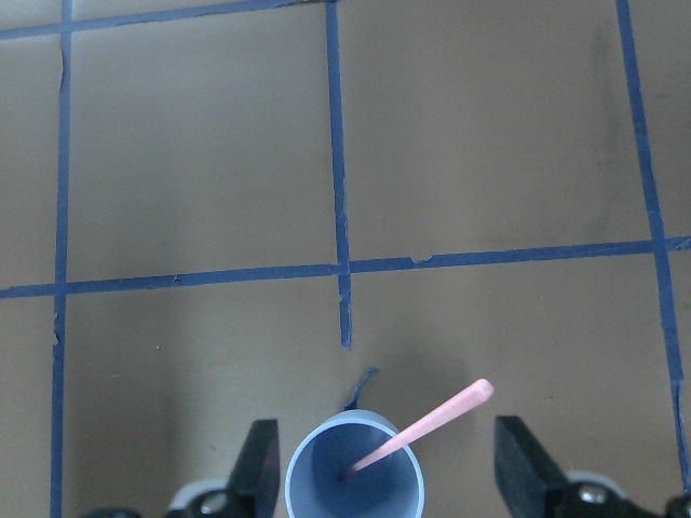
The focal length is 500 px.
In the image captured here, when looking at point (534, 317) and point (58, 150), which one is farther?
point (58, 150)

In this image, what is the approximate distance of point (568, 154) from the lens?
1.320 ft

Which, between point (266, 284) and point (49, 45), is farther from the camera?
point (49, 45)

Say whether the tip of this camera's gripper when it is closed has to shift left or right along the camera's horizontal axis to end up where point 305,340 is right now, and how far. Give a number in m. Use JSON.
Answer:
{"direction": "left", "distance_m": 0.046}

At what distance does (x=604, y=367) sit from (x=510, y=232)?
0.404ft

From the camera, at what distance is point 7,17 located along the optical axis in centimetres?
46.4

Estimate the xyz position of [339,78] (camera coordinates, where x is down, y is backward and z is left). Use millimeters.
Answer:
(-154, -428, 7)

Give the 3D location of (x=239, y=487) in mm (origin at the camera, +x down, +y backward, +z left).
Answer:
(52, -113, 25)

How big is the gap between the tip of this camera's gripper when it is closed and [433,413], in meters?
0.102

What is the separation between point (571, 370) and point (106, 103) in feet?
1.469

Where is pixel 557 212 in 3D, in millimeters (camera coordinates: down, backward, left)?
(-37, -397, -166)

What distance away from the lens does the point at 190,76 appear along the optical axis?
1.443 feet

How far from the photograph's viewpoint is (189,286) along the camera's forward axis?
1.362 ft

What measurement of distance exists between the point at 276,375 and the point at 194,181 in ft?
0.579

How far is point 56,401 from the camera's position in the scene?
412 millimetres

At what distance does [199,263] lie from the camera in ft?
1.368

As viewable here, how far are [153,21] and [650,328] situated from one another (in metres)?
0.490

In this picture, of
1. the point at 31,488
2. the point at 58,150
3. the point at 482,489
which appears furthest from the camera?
the point at 58,150

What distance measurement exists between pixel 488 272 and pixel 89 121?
0.367 meters

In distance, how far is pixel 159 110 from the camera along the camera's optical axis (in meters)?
0.438

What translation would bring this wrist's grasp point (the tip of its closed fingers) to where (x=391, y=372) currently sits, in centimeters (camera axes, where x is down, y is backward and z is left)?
(3.1, -23.2, -2.2)

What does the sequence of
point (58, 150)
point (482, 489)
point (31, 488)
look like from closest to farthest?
point (482, 489) < point (31, 488) < point (58, 150)

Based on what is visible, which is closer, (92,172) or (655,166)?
(655,166)

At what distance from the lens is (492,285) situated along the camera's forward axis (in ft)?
1.292

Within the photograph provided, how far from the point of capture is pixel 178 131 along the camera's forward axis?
0.434 meters

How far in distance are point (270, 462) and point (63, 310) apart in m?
0.361

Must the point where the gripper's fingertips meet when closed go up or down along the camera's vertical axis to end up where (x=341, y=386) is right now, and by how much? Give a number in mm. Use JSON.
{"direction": "down", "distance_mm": 43}
